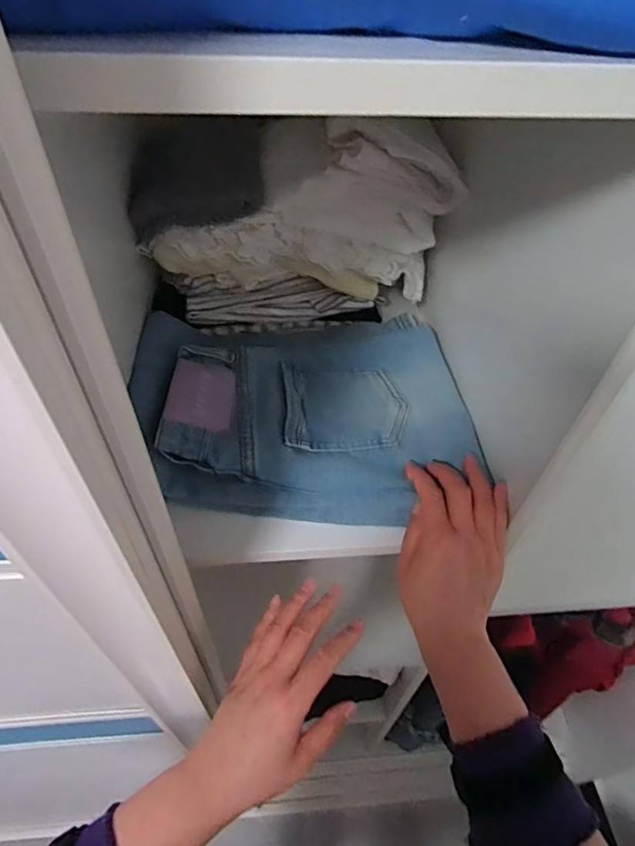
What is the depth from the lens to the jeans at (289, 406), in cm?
51.7
